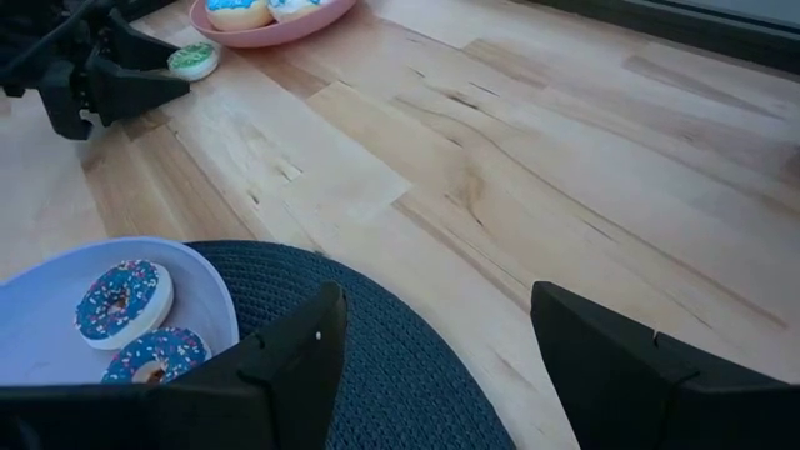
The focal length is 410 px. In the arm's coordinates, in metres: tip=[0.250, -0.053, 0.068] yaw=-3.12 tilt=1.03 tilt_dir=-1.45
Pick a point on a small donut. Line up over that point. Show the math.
Small donut: at (126, 304)
Where the gripper would land: (457, 387)
Gap right in the image ≈ -0.163 m
Gap up in the image ≈ 0.043 m
Image right, in the arm's axes = (cos(yaw), sin(yaw)) = (cos(-3.12), sin(-3.12)) = (-1.000, -0.022)
Image up, in the arm's axes = (-sin(yaw), cos(yaw)) = (0.022, -1.000)
Move = gap right · image right + gap up · image up = -0.163 · (-1.000, -0.022) + 0.043 · (0.022, -1.000) = (0.164, -0.039) m
Goal = tip + move = (0.250, -0.053) + (0.164, -0.039) = (0.414, -0.092) m
Length of the move = √(0.164² + (-0.039)²) = 0.169 m
Lined up already (within 0.02 m)? 0.169 ≥ 0.02, so no
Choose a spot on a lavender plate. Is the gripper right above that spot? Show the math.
Lavender plate: at (48, 356)
Where the gripper would land: (457, 387)
Gap right in the image ≈ -0.215 m
Gap up in the image ≈ 0.026 m
Image right, in the arm's axes = (cos(yaw), sin(yaw)) = (cos(-3.12), sin(-3.12)) = (-1.000, -0.022)
Image up, in the arm's axes = (-sin(yaw), cos(yaw)) = (0.022, -1.000)
Move = gap right · image right + gap up · image up = -0.215 · (-1.000, -0.022) + 0.026 · (0.022, -1.000) = (0.216, -0.021) m
Goal = tip + move = (0.250, -0.053) + (0.216, -0.021) = (0.466, -0.074) m
Length of the move = √(0.216² + (-0.021)²) = 0.217 m
Lined up (within 0.02 m)? 0.217 ≥ 0.02, so no
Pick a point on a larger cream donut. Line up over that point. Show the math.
Larger cream donut: at (231, 19)
Where the gripper would land: (457, 387)
Gap right in the image ≈ -0.194 m
Gap up in the image ≈ 0.362 m
Image right, in the arm's axes = (cos(yaw), sin(yaw)) = (cos(-3.12), sin(-3.12)) = (-1.000, -0.022)
Image up, in the arm's axes = (-sin(yaw), cos(yaw)) = (0.022, -1.000)
Move = gap right · image right + gap up · image up = -0.194 · (-1.000, -0.022) + 0.362 · (0.022, -1.000) = (0.202, -0.358) m
Goal = tip + move = (0.250, -0.053) + (0.202, -0.358) = (0.452, -0.411) m
Length of the move = √(0.202² + (-0.358)²) = 0.411 m
Lined up already (within 0.02 m)? 0.411 ≥ 0.02, so no
